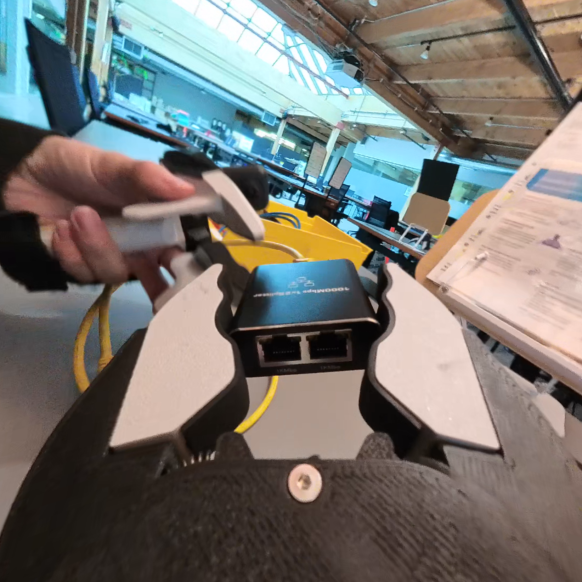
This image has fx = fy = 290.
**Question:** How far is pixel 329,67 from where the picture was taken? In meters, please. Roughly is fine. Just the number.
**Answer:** 4.8

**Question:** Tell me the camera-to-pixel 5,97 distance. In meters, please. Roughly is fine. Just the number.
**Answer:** 4.3

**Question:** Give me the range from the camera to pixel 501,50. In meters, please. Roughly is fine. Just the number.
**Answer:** 3.8

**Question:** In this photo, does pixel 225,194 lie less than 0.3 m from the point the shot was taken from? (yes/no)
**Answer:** Yes

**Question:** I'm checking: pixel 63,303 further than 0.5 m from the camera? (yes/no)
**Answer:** No

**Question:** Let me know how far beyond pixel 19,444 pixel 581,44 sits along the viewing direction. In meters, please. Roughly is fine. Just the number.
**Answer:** 2.9

